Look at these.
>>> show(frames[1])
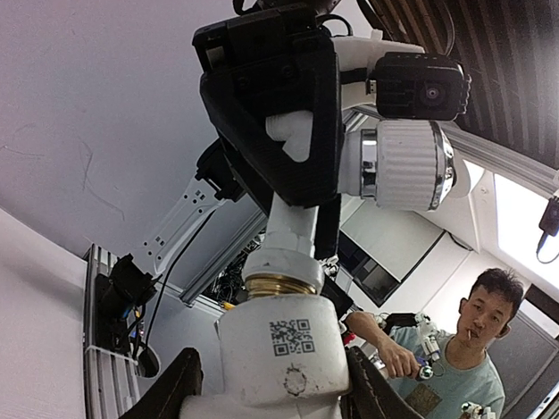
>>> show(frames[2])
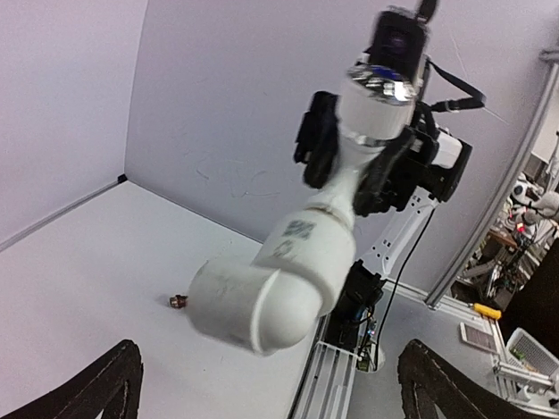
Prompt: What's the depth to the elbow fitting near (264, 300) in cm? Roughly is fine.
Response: 10

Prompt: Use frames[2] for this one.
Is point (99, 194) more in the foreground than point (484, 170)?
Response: No

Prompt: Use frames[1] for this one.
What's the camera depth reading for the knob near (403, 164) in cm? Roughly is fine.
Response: 11

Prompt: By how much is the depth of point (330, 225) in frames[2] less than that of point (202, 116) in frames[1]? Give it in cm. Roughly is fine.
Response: 50

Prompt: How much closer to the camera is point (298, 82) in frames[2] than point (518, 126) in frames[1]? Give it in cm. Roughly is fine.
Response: 108

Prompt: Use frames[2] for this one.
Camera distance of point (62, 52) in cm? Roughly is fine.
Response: 52

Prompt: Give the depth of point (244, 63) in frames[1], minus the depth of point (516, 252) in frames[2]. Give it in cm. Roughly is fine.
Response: -198

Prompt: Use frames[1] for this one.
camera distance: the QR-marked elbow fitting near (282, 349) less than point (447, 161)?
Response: Yes

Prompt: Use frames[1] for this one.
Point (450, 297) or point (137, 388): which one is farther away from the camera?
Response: point (450, 297)

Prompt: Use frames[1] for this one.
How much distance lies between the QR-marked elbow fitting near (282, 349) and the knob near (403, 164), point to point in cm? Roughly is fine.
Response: 8

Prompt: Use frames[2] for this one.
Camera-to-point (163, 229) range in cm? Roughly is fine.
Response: 77

